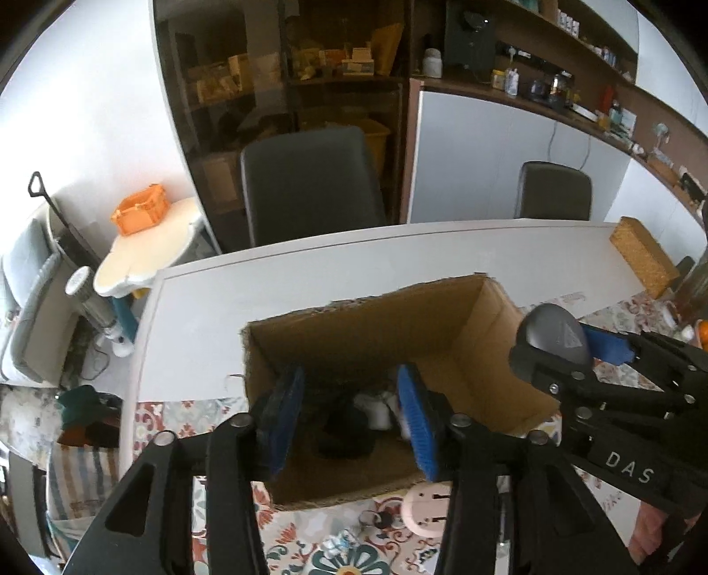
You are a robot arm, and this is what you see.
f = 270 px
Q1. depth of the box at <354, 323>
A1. Roughly 9.4 in

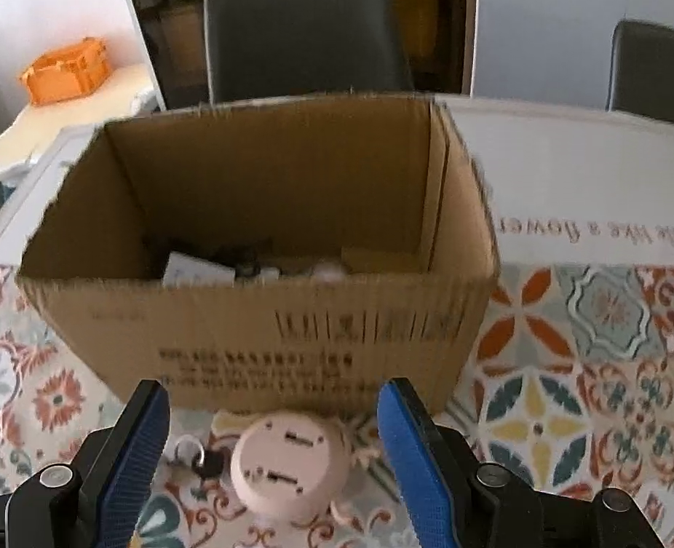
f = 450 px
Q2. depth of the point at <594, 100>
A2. Roughly 37.8 in

